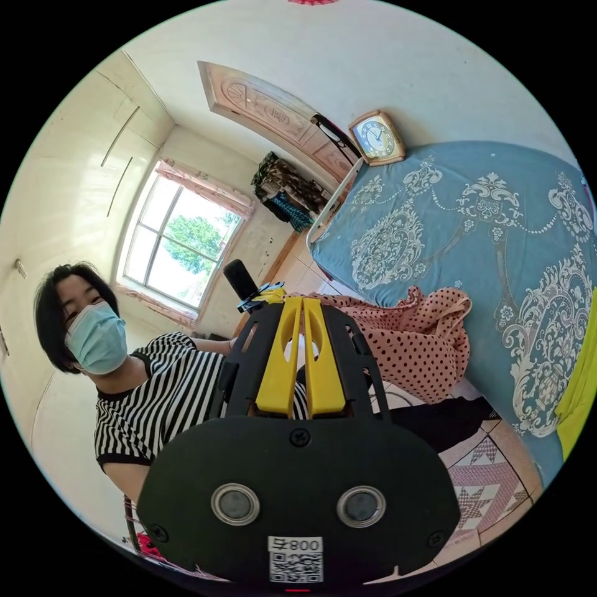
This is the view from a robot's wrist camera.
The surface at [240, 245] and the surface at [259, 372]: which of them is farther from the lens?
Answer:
The surface at [240, 245].
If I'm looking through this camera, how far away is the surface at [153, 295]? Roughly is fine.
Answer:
Approximately 2.9 meters.
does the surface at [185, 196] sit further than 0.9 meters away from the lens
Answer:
Yes.
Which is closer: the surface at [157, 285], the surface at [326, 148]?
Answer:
The surface at [326, 148].
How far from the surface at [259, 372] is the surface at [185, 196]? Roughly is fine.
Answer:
Approximately 3.6 meters.
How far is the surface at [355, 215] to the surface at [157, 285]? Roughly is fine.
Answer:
Approximately 3.9 meters.
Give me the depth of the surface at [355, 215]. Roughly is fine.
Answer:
Approximately 0.8 meters.
